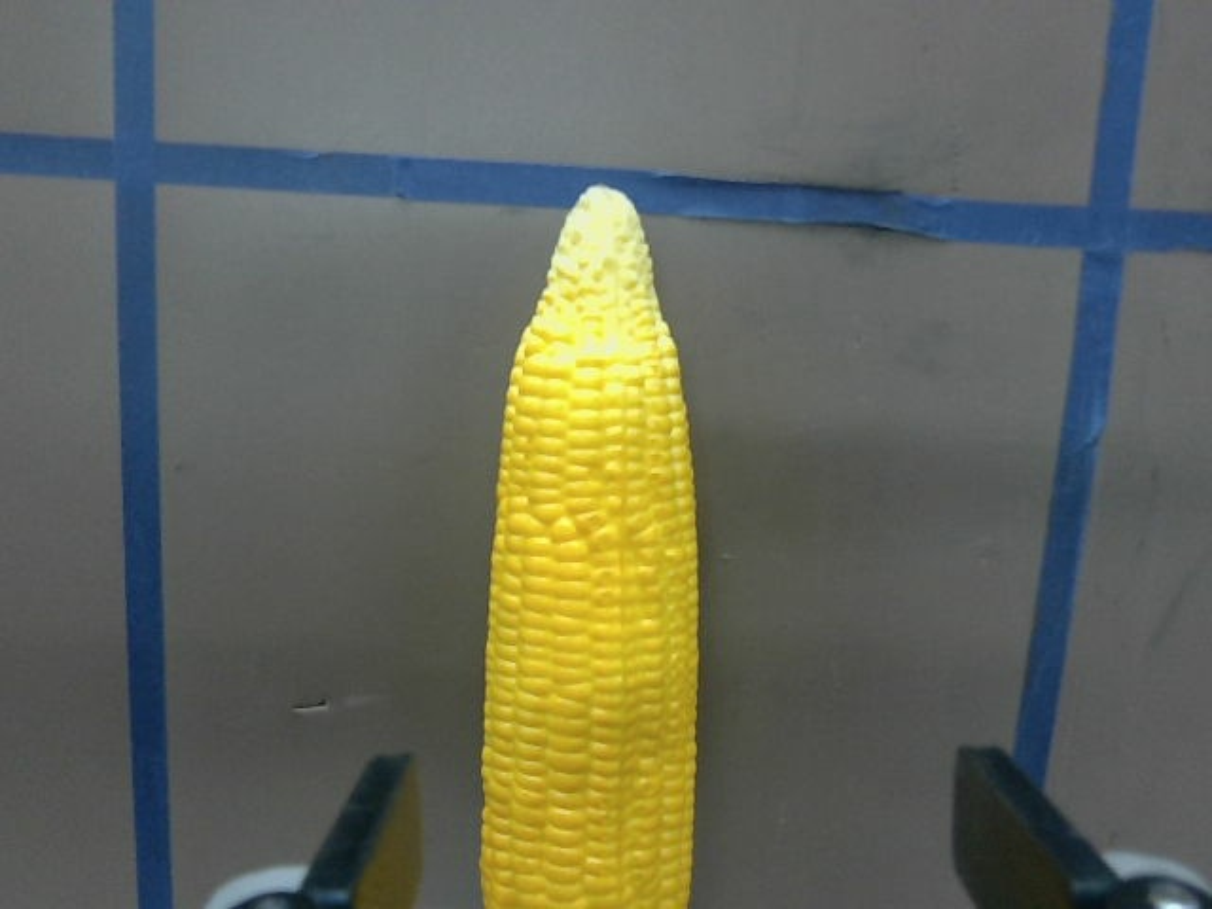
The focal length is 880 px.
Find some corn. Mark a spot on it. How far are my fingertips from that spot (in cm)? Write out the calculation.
Where the fingertips would meet: at (679, 772), depth ≈ 16.0 cm
Corn: at (591, 667), depth ≈ 18.6 cm
Ahead = object depth - fingertip depth = 18.6 - 16.0 = 2.6 cm
Right of the fingertips ≈ -1.7 cm
Down from the fingertips ≈ -1.3 cm
Total distance = √(ahead² + right² + down²) = √(2.6² + (-1.7)² + (-1.3)²) = 3.4 cm
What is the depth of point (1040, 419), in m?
0.22
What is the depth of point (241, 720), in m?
0.24
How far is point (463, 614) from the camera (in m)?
0.23
